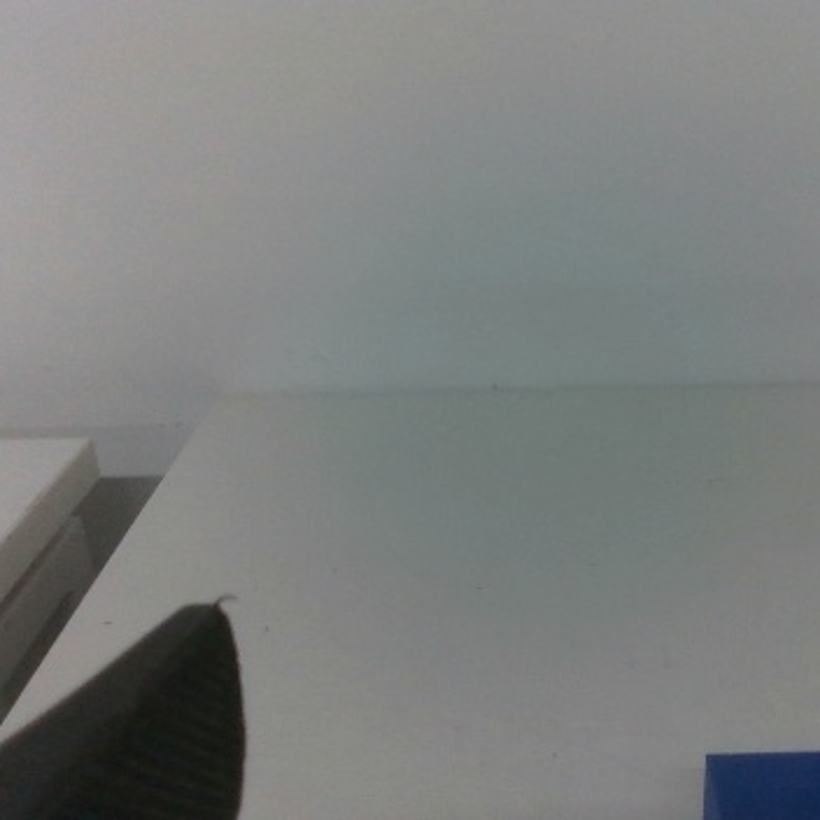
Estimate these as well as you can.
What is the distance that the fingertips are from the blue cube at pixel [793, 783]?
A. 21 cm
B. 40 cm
A

